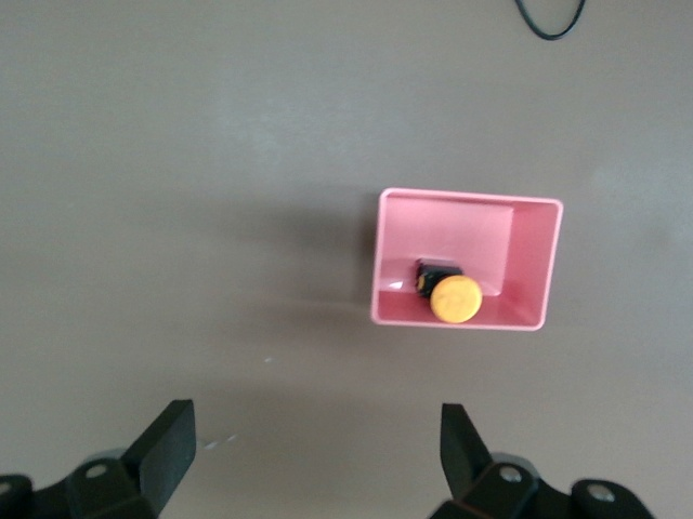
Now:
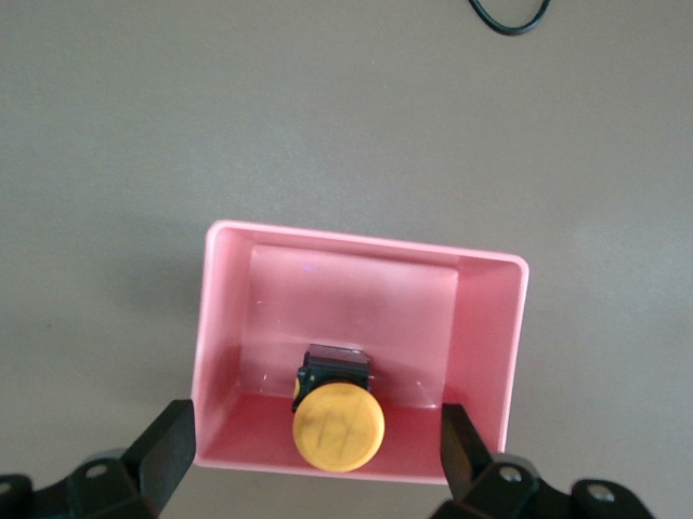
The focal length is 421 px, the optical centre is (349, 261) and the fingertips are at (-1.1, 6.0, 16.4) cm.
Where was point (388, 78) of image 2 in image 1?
[466, 78]
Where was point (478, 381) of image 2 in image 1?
[528, 274]
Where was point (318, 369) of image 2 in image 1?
[434, 271]
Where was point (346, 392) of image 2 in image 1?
[461, 279]
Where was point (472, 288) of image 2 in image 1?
[523, 218]
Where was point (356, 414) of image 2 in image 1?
[467, 291]
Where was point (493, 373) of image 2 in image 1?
[538, 269]
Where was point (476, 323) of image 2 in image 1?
[526, 241]
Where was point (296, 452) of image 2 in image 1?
[430, 314]
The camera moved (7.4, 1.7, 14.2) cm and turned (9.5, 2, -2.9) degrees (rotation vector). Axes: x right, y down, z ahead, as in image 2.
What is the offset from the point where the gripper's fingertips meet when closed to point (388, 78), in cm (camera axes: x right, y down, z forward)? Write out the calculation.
Same point in image 1: (466, 78)
Lens distortion: small
Corrected for the turn = (466, 78) rotated by (-9.5, -2, 2.9) degrees = (451, 163)
Disparity in y = 163 - 78 = 85 px
Pixels from centre = 163 - 261 = -98 px
Depth = (focal length * move down - pixels from centre * move ahead) / disparity = (421 * 1.7 - (-98) * 14.2) / 85 = (715.7 - (-1391.6)) / 85 = 2107.3 / 85 = 24.8 cm
Right of the camera = (x - centre x) * depth / focal length = (388 - 349) * 24.8 / 421 = 2.3 cm
Down from the camera = (y - centre y) * depth / focal length = (78 - 261) * 24.8 / 421 = -10.8 cm
Offset = (right, down, depth) - fingertips = (2.3, -10.8, 24.8) - (-1.1, 6.0, 16.4) = (3.4, -16.8, 8.4) cm
Would closing now pinch that exact spot? no
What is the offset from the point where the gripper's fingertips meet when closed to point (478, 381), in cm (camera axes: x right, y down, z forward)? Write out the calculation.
Same point in image 1: (528, 274)
Lens distortion: small, but there's too little parallax to triangulate reliably
Depth: about 22.0 cm
Right of the camera = (x - centre x) * depth / focal length = (478 - 349) * 22.0 / 421 = 6.7 cm
Down from the camera = (y - centre y) * depth / focal length = (381 - 261) * 22.0 / 421 = 6.3 cm
Offset = (right, down, depth) - fingertips = (6.7, 6.3, 22.0) - (-1.1, 6.0, 16.4) = (7.8, 0.3, 5.6) cm
Would closing now pinch that exact spot? no
